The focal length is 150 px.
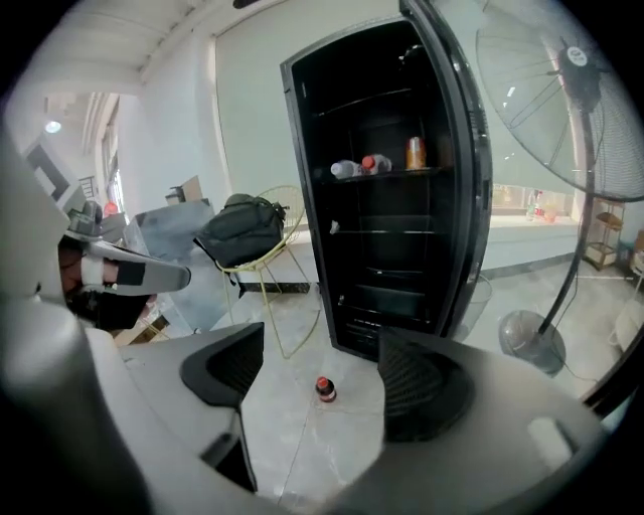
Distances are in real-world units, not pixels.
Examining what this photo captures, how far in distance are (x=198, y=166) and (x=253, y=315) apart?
4.010 ft

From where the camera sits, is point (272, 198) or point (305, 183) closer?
point (305, 183)

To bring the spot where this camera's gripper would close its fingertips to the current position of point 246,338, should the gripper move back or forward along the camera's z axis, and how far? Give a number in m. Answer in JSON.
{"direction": "back", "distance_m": 0.040}

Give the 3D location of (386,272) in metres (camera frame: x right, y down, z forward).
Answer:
(0.331, 0.098, 0.699)

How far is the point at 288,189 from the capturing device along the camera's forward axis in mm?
930

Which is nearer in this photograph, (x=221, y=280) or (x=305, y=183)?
(x=305, y=183)

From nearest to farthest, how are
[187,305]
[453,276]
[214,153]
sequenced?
[453,276], [187,305], [214,153]

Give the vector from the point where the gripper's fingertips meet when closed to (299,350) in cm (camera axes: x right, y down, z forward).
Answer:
(-9.1, 45.4, 59.4)

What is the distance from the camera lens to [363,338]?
2.048ft

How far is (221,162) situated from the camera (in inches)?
41.50

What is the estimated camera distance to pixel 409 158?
0.418 m

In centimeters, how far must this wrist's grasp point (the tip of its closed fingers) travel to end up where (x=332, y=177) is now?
43.7

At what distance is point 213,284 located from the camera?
0.980m

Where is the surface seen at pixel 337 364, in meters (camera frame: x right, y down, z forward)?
(0.087, 0.514, 0.600)

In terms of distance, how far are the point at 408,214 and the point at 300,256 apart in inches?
27.35

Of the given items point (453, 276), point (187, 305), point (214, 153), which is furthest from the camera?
point (214, 153)

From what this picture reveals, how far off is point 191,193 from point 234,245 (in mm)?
938

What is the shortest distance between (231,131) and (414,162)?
4.408ft

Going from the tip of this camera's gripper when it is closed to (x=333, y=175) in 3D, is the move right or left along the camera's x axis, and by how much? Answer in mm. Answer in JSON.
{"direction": "right", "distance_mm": 54}

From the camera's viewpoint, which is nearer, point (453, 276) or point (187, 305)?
point (453, 276)

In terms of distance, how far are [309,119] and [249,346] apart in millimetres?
491

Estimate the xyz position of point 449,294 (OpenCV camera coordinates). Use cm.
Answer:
(31.3, 10.2, 29.3)

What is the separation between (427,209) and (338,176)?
14.03 inches

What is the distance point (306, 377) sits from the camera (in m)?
0.561

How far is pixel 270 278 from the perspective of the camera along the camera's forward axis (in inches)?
45.56

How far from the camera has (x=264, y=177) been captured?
3.471ft

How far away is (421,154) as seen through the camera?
1.276 feet
